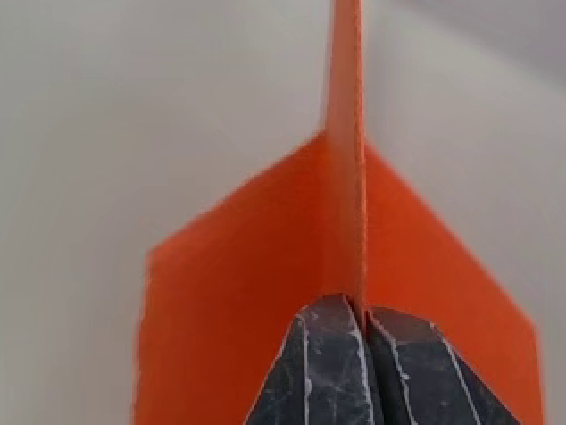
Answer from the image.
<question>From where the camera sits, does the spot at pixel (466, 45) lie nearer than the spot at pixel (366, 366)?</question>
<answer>No.</answer>
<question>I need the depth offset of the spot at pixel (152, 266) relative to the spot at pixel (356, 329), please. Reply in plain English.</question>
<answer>The distance from the camera to the spot at pixel (152, 266) minus the distance to the spot at pixel (356, 329) comes out to 1.8 inches.</answer>
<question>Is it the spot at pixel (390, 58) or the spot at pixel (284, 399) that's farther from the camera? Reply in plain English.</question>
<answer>Of the spot at pixel (390, 58) and the spot at pixel (284, 399), the one sitting further away is the spot at pixel (390, 58).</answer>
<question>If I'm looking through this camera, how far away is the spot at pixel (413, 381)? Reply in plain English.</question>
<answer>The distance from the camera to the spot at pixel (413, 381) is 2.7 inches.</answer>
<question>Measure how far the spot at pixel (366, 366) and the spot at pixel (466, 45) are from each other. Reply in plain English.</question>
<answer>The distance separating the spot at pixel (366, 366) and the spot at pixel (466, 45) is roughly 4.4 inches.</answer>
